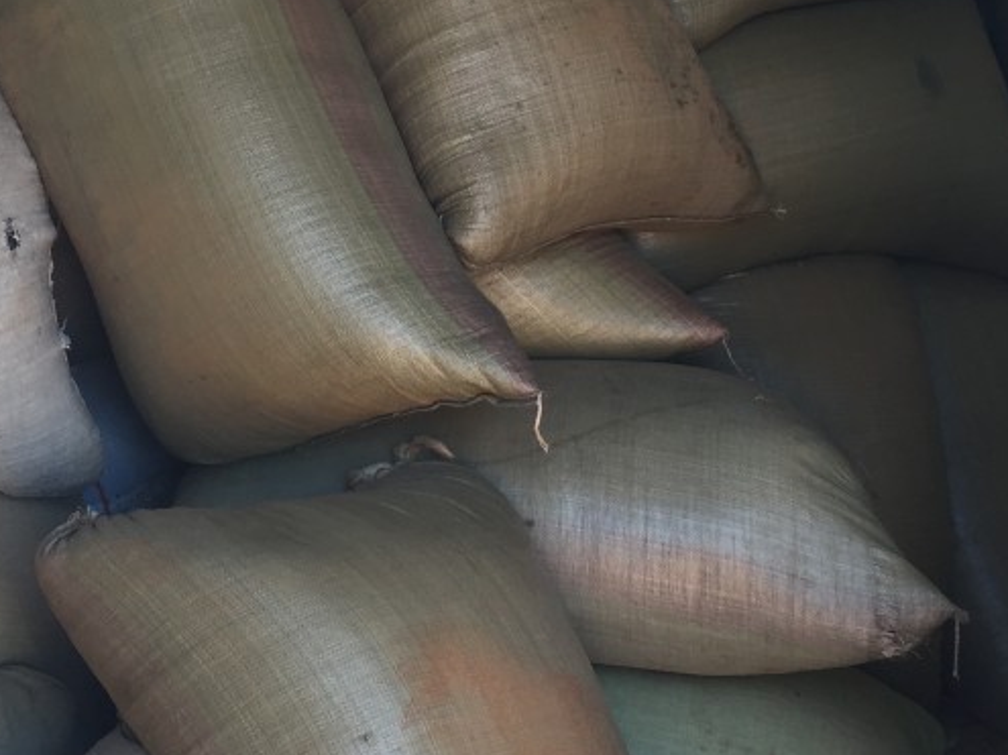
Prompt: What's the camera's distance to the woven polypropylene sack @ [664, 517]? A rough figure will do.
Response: approx. 322 cm

